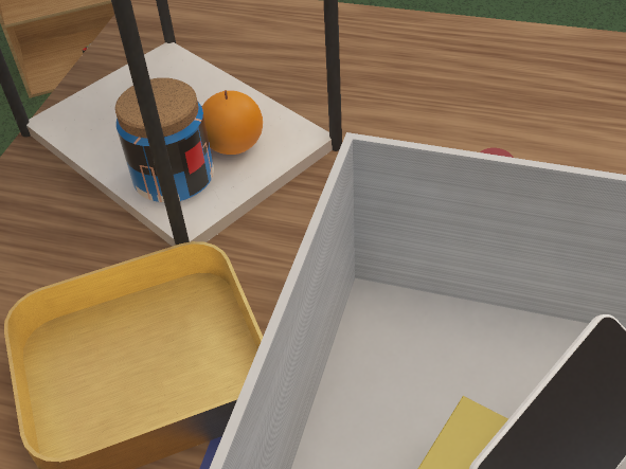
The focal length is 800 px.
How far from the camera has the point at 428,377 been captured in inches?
25.86

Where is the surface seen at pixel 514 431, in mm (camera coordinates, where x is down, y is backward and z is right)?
(120, -486, 123)

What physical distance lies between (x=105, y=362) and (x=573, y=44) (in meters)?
0.667

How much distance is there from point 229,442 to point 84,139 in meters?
0.523

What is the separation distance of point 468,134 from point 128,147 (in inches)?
14.31

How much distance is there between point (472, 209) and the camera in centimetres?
62.7

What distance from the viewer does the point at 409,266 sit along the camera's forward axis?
0.699 m

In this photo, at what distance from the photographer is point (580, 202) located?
59.1 cm

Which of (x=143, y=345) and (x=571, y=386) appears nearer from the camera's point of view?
(x=571, y=386)

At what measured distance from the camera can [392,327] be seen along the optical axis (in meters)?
0.693

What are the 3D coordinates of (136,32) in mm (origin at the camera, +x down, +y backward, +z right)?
(-147, -579, -129)

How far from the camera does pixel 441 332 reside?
686 millimetres

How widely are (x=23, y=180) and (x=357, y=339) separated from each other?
413 mm

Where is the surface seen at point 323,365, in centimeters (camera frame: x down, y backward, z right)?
(10.9, -66.0, 0.9)

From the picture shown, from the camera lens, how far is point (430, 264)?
2.260 feet

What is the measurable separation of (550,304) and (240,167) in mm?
339

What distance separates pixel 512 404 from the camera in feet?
2.085

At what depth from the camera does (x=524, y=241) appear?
0.637 metres

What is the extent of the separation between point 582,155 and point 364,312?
311mm
